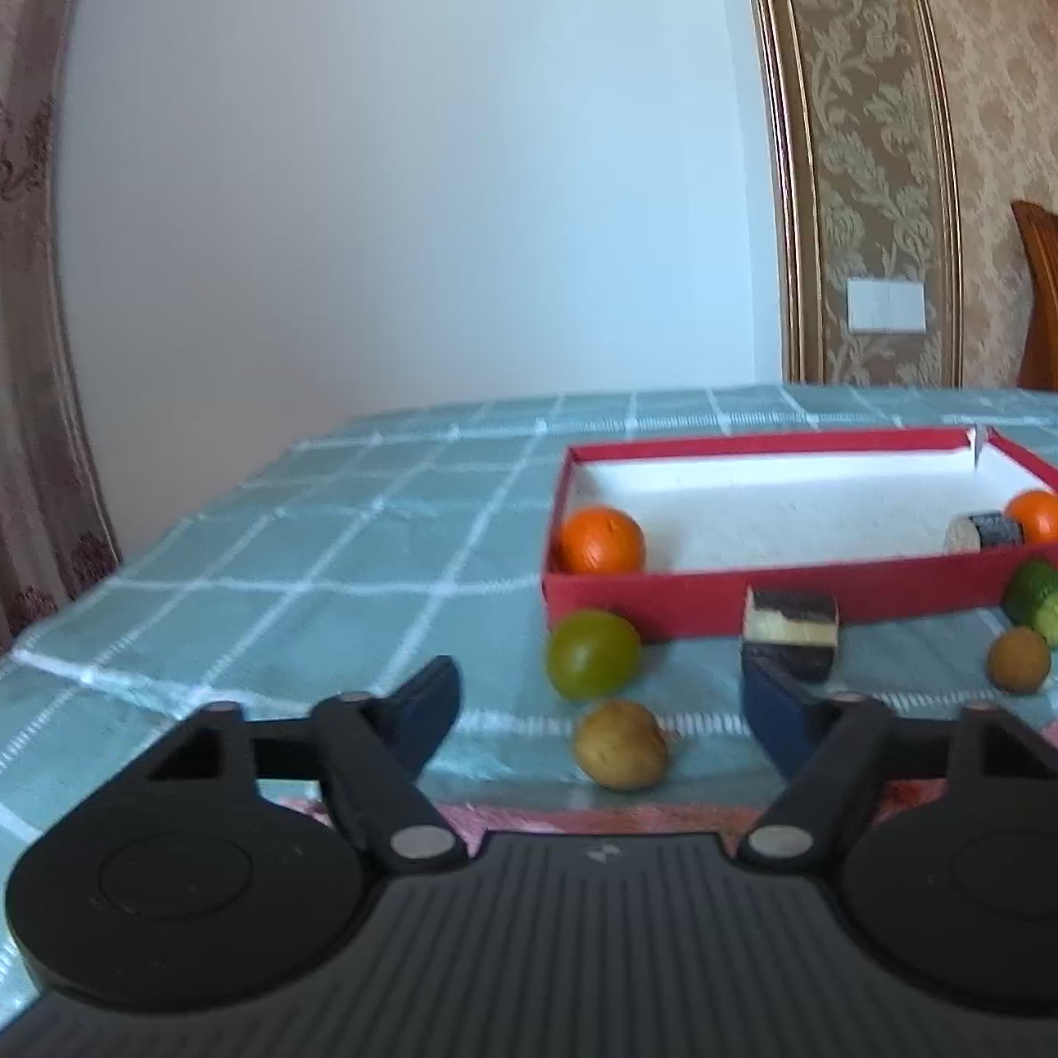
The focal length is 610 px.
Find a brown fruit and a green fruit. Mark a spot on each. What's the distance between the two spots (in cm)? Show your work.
Brown fruit: at (621, 744), depth ≈ 16.8 cm
Green fruit: at (592, 653), depth ≈ 20.7 cm
Gap in the image plane ≈ 2.1 cm
Depth gap = 20.7 - 16.8 = 3.9 cm
Total distance = √(gap in the image plane² + depth gap²) = √(2.1² + 3.9²) = 4.4 cm
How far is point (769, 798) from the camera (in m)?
0.167
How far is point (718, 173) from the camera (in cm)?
87.8
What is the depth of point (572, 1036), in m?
0.035
